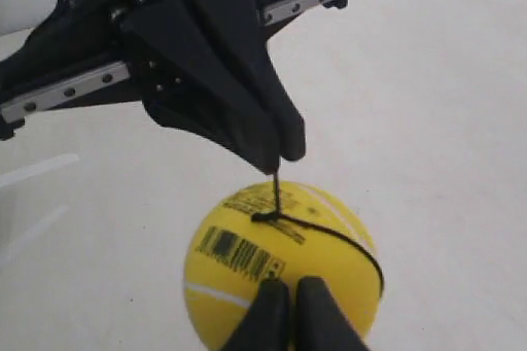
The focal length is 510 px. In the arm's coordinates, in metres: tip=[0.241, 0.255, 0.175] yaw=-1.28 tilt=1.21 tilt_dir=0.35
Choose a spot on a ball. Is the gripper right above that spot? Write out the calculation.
Ball: at (299, 231)
Going straight down, the gripper lands at: (294, 313)
Gap right in the picture ≈ 0.002 m
Gap up in the picture ≈ 0.012 m
Picture right, in the arm's axes = (cos(yaw), sin(yaw)) = (cos(-1.28), sin(-1.28)) = (0.287, -0.958)
Picture up, in the arm's axes = (-sin(yaw), cos(yaw)) = (0.958, 0.287)
Move = gap right · picture right + gap up · picture up = 0.002 · (0.287, -0.958) + 0.012 · (0.958, 0.287) = (0.012, 0.002) m
New position = tip + move = (0.241, 0.255) + (0.012, 0.002) = (0.253, 0.257) m
Distance to move = √(0.012² + 0.002²) = 0.012 m
Lined up (within 0.02 m)? 0.012 < 0.02, so yes
